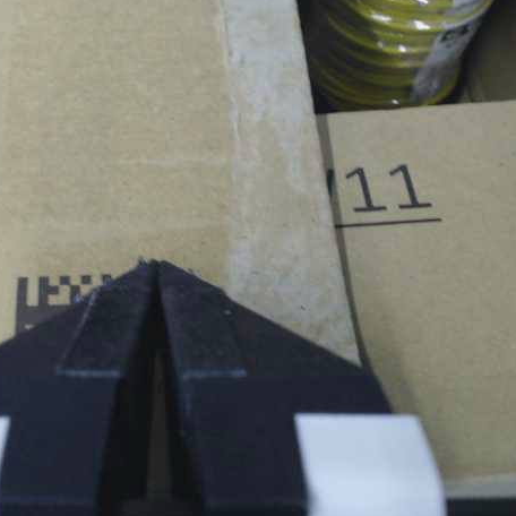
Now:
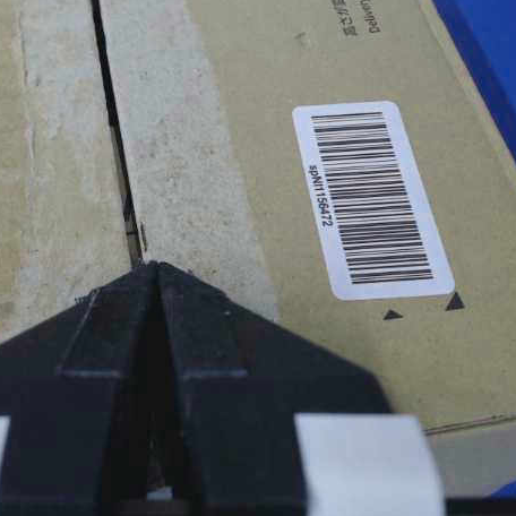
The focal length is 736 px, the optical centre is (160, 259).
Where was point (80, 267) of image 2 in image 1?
[289, 258]
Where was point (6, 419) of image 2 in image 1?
on the gripper
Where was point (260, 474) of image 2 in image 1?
on the gripper
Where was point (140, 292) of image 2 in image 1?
on the gripper
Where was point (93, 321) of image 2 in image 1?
on the gripper
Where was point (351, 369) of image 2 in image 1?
on the gripper
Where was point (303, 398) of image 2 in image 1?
on the gripper
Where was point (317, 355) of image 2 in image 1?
on the gripper
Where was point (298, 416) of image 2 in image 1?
on the gripper
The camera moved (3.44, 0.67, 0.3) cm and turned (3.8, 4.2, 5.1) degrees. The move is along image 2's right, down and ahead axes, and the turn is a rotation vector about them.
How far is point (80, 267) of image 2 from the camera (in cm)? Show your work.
Same point in image 1: (289, 258)
Lens distortion: small
Corrected for the turn = (289, 258) rotated by (-3.8, -4.2, -5.1) degrees = (236, 298)
Parallax in x = 236 − 80 = 156 px
Pixels from centre = 236 − 160 = 76 px
Depth = (focal length × move right − pixels from centre × move ahead) ÷ parallax = (736 × 3.44 − 76 × 0.3) ÷ 156 = (2531.84 − 22.8) ÷ 156 = 2509.04 ÷ 156 = 16.1 cm
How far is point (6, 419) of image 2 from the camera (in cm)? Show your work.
Same point in image 1: it moves with the camera, so can't triangulate
Depth ≈ 8.5 cm
